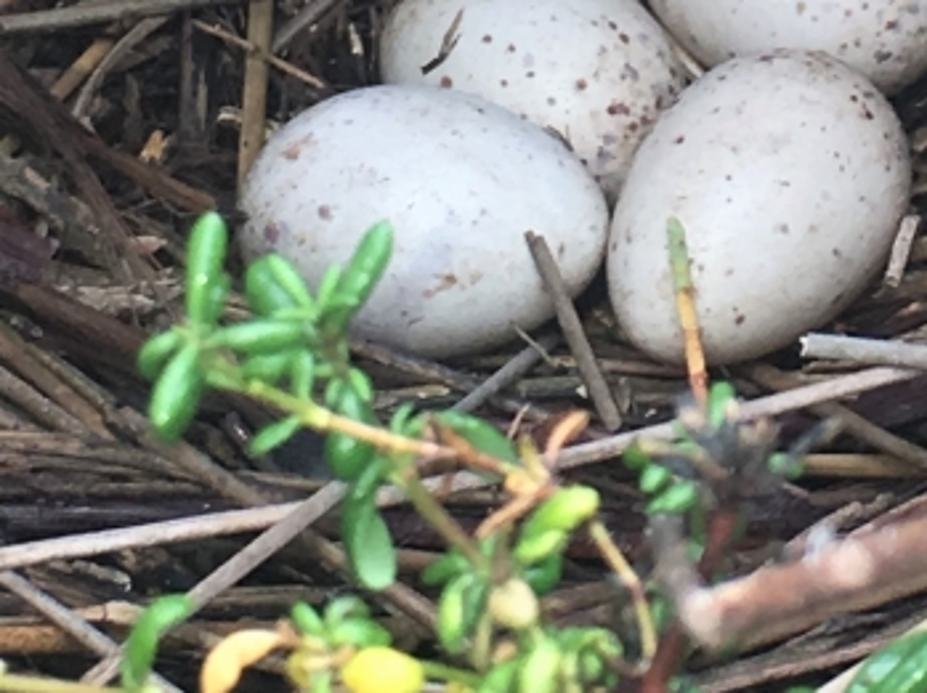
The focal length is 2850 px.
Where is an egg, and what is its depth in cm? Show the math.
Position in the image: (431, 213)
Endpoints: (253, 165), (601, 256)
Size in the image = sqrt((601 - 253)**2 + (256 - 165)**2) = 360 px
Physical size ~ 4.7 cm
Depth = focal length * physical size / size in the image = 2850 * 4.7 / 360 = 37.2 cm
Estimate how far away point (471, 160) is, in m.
0.377
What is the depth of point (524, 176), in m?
0.379
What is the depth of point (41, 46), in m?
0.408
